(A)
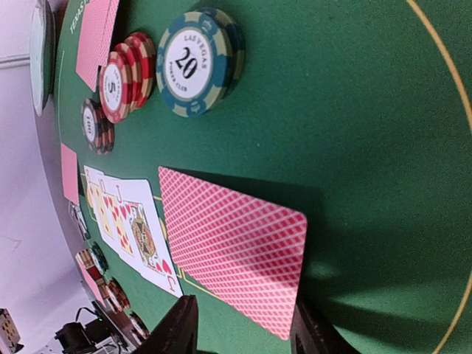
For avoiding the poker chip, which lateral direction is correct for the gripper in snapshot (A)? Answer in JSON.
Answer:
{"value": "right"}
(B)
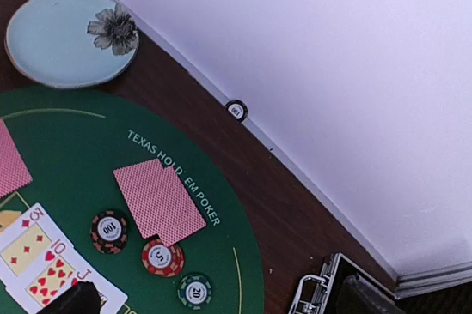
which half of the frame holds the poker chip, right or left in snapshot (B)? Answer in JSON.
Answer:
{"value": "left"}
